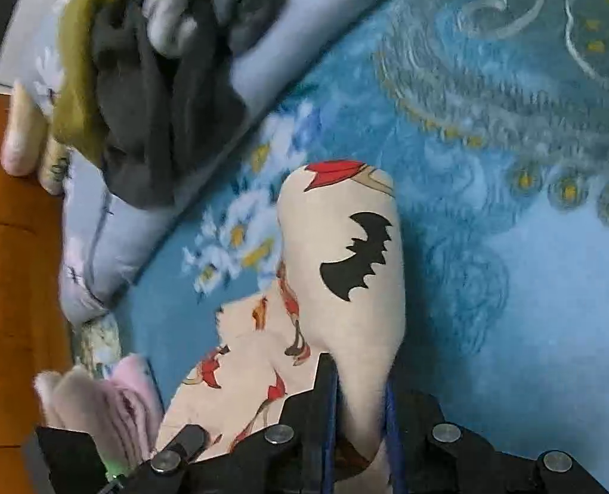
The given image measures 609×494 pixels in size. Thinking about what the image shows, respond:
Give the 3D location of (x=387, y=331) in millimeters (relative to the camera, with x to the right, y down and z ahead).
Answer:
(26, 27, 113)

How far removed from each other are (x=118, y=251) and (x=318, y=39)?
0.381 meters

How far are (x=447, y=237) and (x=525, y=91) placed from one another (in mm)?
104

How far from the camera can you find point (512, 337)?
167 millimetres

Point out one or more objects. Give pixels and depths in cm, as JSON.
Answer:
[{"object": "pink cloth", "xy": [114, 407], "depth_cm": 37.6}]

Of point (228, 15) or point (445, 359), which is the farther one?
point (228, 15)

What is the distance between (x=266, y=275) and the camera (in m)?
0.316

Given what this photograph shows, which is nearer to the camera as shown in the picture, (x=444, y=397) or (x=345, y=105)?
(x=444, y=397)

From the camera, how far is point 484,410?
6.68 inches

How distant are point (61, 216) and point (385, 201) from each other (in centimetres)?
127.2

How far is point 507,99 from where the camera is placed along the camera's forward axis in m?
0.184

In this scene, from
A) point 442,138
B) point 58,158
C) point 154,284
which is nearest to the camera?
point 442,138

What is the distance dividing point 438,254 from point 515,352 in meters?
0.073

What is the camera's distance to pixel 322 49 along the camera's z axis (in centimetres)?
30.7

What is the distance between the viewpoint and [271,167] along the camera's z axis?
0.332 meters

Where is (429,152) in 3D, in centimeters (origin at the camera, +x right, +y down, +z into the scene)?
(7.9, -6.1, 22.0)

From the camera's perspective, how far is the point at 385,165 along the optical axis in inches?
9.59

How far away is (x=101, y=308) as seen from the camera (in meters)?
0.590
